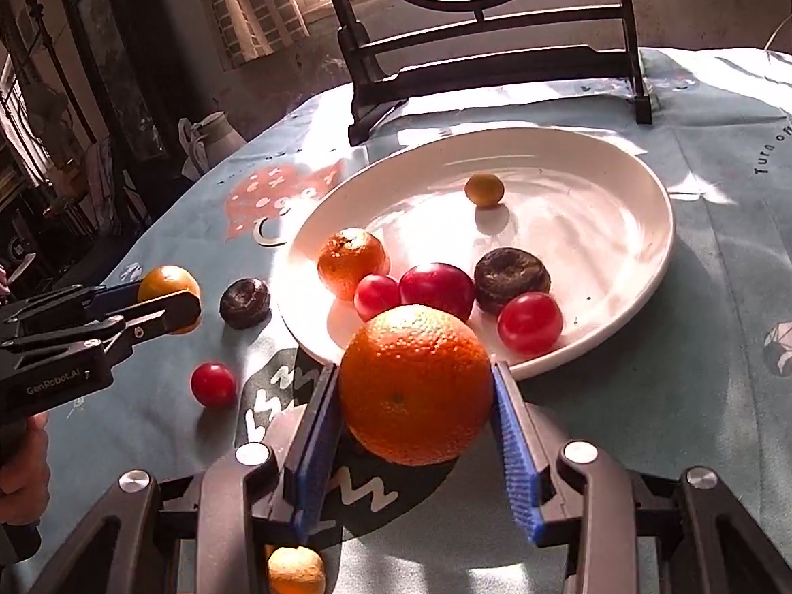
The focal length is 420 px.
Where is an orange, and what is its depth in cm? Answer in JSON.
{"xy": [415, 381], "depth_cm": 10.3}
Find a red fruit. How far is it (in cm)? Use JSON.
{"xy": [532, 323], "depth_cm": 18.6}
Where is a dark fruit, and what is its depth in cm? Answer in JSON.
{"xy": [505, 274], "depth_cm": 21.7}
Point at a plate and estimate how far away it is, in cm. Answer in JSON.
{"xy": [585, 206], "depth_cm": 27.7}
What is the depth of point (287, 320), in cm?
22.6
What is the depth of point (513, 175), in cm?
32.6
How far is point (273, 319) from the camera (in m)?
0.293
